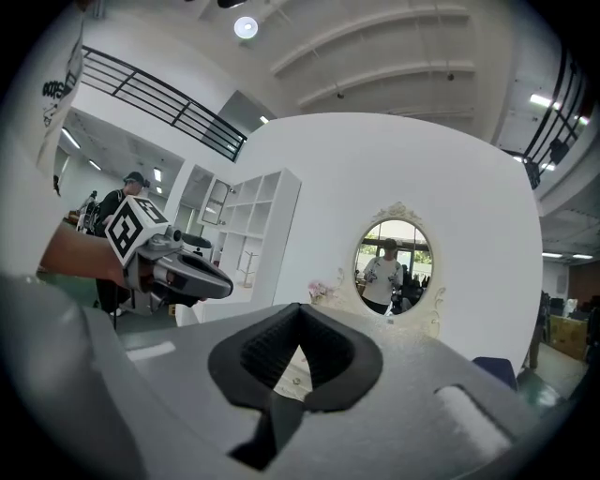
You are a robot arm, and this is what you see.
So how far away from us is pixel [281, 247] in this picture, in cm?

approximately 122.8cm

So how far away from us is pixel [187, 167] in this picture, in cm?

approximately 221.6cm

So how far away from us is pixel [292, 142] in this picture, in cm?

approximately 167.5cm

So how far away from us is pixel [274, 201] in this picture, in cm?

approximately 111.7cm

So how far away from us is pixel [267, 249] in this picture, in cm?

approximately 111.3cm

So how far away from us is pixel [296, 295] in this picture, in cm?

approximately 105.5cm

